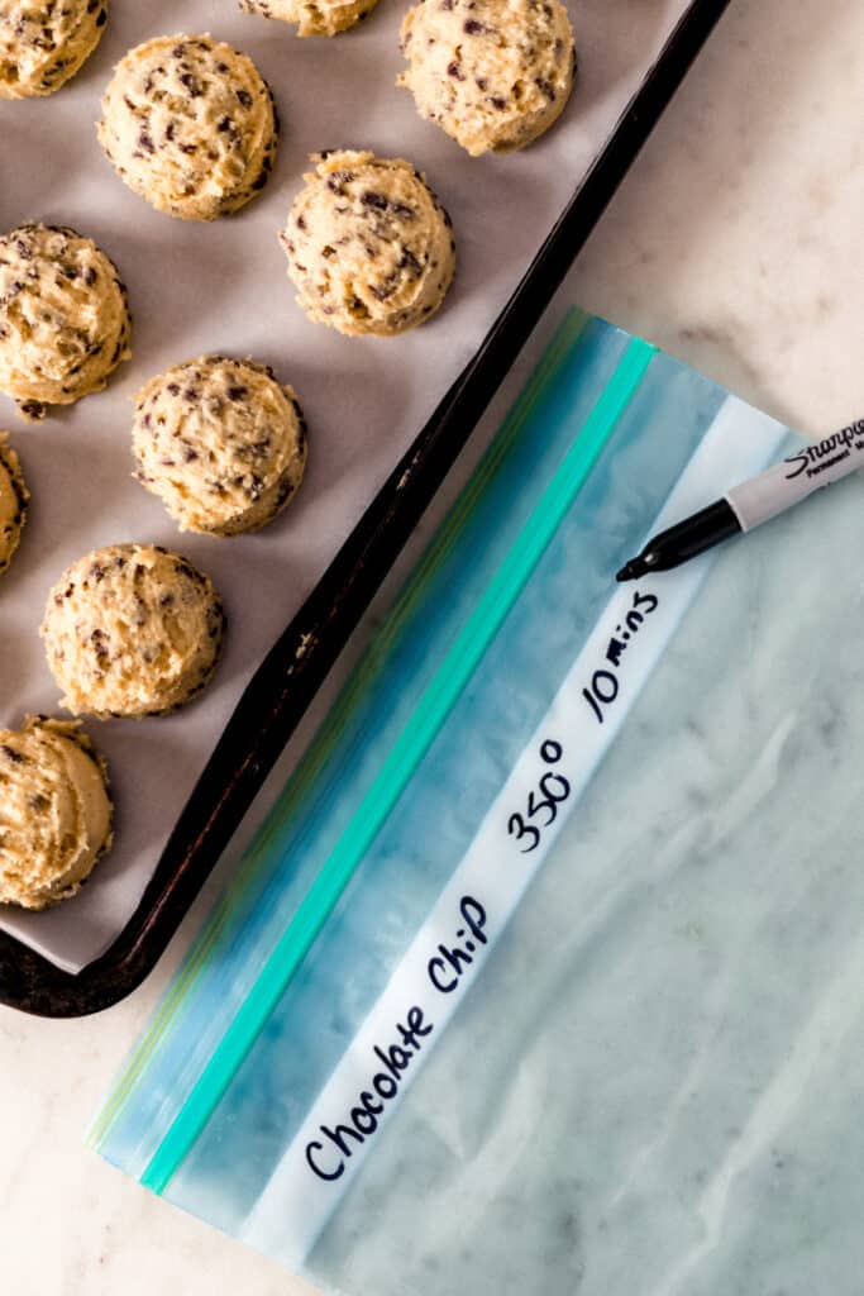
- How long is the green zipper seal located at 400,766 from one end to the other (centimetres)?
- 26.9cm.
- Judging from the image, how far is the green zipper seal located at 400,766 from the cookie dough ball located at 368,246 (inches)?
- 5.5in.
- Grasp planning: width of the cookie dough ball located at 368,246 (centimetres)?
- 4.9cm.
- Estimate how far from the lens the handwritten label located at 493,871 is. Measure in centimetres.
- 50.9cm.
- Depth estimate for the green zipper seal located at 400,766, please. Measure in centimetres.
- 50.8cm.
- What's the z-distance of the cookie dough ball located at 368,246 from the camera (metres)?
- 0.479m.
